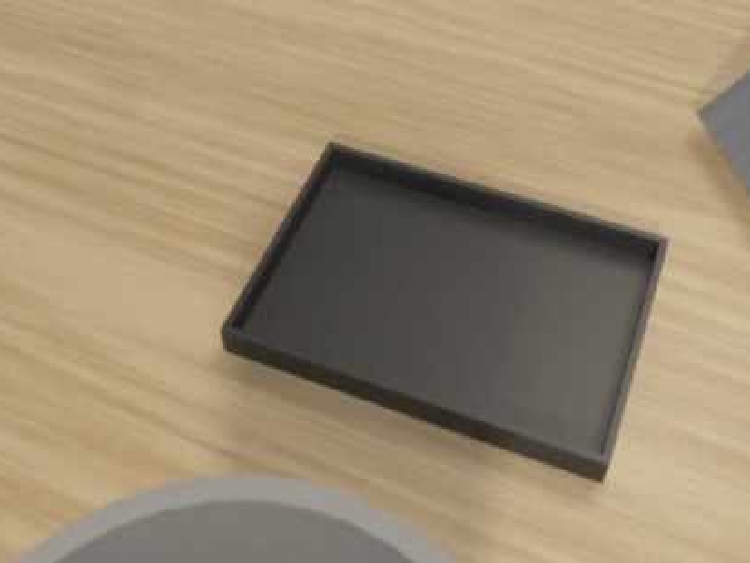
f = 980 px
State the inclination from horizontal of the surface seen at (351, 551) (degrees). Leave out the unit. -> 85
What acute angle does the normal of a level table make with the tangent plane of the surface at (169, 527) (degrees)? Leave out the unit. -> 5
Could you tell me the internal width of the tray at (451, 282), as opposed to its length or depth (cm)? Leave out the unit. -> 6.4
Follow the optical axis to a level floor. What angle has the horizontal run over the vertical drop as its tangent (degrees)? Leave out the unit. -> 35
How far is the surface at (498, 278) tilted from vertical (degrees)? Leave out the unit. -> 90
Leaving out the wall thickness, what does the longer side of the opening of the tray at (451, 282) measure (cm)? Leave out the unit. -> 9.2
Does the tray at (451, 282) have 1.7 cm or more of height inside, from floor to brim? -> No
